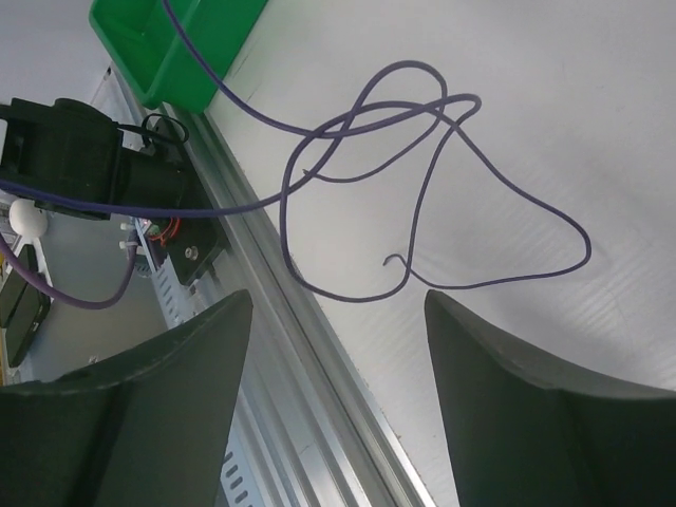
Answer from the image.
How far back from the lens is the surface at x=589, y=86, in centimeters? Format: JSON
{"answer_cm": 21.4}

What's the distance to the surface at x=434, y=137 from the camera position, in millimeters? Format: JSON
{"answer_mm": 264}

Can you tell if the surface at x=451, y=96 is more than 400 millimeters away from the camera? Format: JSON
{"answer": false}

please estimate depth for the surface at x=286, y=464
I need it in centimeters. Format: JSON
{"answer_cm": 29.9}

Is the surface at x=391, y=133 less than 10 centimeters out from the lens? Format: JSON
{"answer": false}

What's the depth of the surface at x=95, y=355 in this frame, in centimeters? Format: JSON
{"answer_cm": 50.0}

